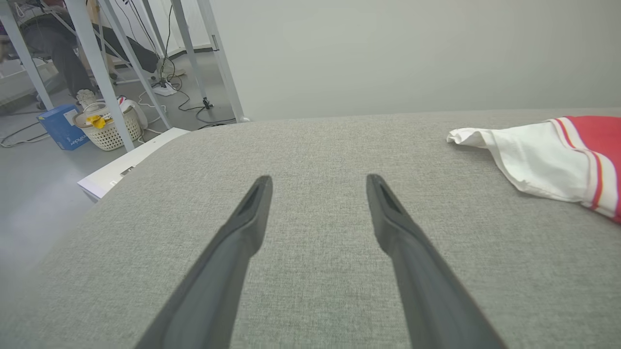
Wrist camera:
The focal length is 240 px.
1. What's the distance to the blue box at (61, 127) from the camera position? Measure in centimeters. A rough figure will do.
110 cm
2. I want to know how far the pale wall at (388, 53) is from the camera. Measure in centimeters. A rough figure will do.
46 cm
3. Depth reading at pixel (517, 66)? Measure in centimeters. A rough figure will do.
44 cm
